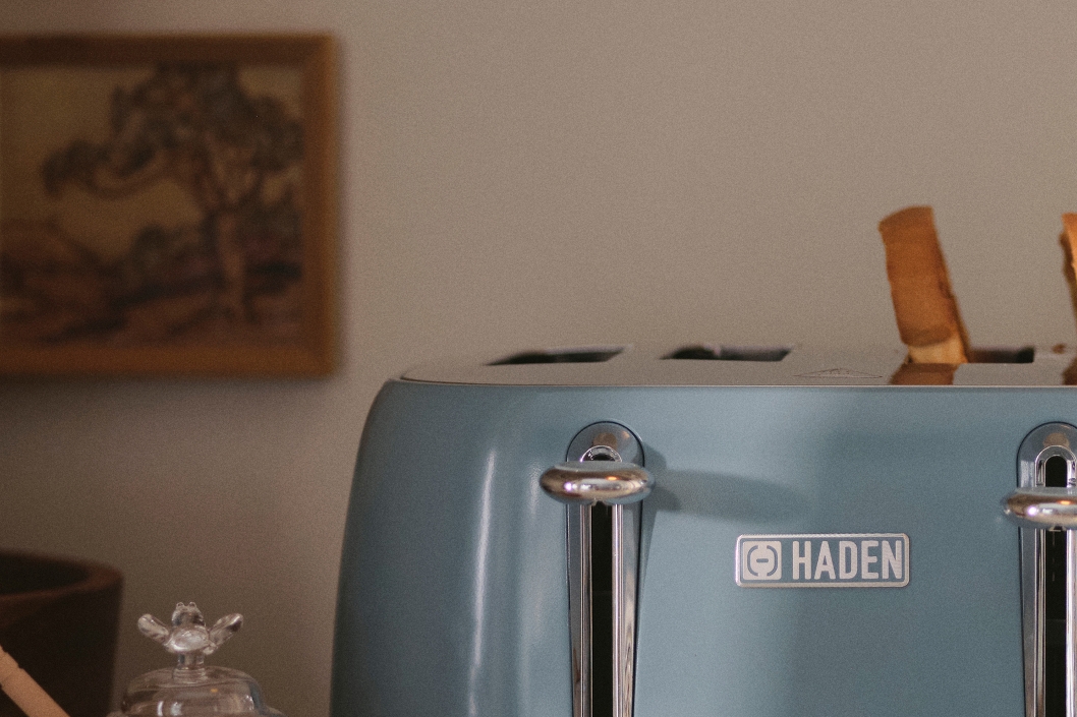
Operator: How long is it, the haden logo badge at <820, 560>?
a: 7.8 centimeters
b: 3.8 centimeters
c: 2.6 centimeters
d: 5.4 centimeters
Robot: d: 5.4 centimeters
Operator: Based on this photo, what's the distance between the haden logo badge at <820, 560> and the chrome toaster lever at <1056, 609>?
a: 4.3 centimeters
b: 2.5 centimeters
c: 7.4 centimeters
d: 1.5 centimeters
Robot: c: 7.4 centimeters
